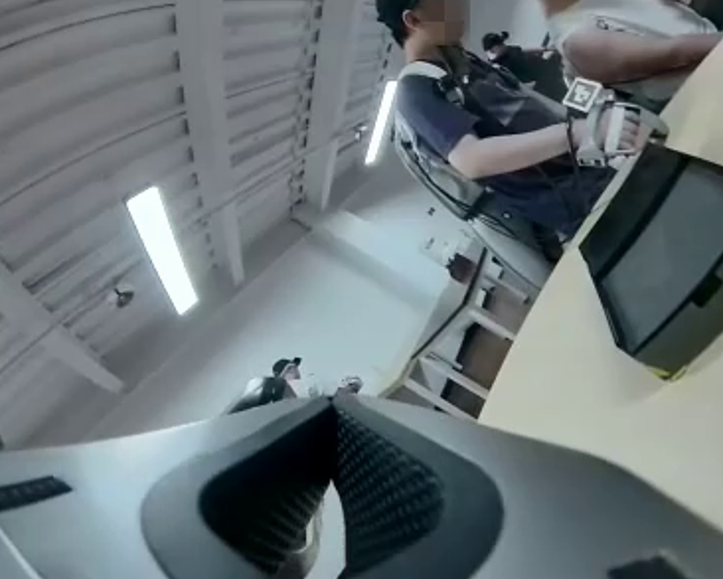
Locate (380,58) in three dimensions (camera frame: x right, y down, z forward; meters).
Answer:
(0.305, -3.204, 3.455)

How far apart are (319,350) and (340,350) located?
0.249 m

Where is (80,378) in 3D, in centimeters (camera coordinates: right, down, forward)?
(-249.2, 88.4, 204.5)

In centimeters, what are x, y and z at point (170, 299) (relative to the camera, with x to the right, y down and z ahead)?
(-132.4, 9.6, 187.3)

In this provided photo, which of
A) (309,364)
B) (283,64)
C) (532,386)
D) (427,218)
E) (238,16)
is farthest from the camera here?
(427,218)

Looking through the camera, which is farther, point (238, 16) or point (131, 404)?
point (131, 404)

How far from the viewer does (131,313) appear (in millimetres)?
2311

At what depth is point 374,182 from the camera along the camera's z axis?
188.77 inches

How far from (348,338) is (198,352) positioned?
1662 millimetres

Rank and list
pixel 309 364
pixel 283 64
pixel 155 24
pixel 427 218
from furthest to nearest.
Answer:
pixel 427 218, pixel 309 364, pixel 283 64, pixel 155 24

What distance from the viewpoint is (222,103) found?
1.614 meters

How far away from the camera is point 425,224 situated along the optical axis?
14.960ft

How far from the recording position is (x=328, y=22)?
2096 mm

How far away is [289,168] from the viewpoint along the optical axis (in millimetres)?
3311

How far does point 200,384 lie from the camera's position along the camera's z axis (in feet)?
9.001

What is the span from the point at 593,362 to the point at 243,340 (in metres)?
3.194

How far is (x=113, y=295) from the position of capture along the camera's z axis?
144.5cm

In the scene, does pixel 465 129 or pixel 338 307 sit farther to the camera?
pixel 338 307

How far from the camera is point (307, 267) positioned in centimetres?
381.9

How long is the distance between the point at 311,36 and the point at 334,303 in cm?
291.6

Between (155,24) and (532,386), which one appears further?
(155,24)

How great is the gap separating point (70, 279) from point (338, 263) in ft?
9.828

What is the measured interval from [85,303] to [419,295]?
3604 millimetres
